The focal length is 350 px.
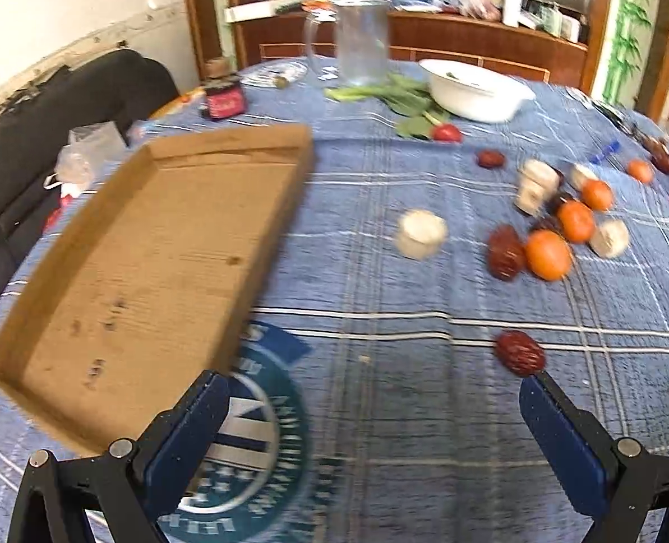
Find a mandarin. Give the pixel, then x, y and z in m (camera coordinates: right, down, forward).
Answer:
[548, 254], at (0.139, -0.012, 0.194)

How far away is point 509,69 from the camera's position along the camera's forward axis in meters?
0.762

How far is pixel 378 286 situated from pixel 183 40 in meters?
1.718

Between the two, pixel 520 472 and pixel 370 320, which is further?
pixel 370 320

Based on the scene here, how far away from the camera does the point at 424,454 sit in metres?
0.144

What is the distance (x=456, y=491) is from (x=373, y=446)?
46 mm

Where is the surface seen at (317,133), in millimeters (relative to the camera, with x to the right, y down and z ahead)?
(-22, -155, 366)

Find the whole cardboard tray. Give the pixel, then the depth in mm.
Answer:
(152, 275), 238 mm

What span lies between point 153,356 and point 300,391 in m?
0.098

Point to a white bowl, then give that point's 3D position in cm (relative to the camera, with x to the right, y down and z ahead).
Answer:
[475,90], at (15.4, -20.7, 32.7)

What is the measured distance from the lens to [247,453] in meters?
0.153

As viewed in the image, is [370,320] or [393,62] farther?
[393,62]

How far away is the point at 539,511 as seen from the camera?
0.113 m

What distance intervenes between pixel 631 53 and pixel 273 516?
1.327m

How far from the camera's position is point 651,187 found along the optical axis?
0.885 ft

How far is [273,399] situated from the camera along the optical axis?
0.567 feet

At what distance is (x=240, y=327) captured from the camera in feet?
0.622

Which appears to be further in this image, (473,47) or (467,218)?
(473,47)

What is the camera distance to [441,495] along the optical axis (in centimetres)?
12.8

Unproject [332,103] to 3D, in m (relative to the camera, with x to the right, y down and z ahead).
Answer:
(-0.008, -0.230, 0.435)
